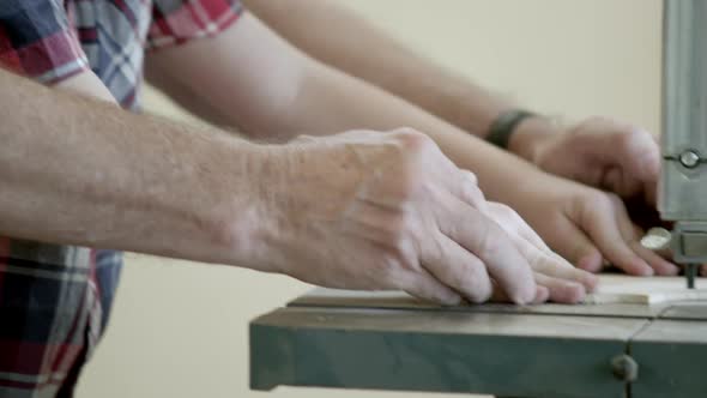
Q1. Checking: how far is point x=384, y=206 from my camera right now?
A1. 0.95 metres

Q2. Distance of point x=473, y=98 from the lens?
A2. 1.41 metres

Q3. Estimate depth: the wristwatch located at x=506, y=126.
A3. 1.37 metres

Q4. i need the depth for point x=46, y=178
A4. 0.92 metres

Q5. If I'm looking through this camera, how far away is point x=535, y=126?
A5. 1.34 metres

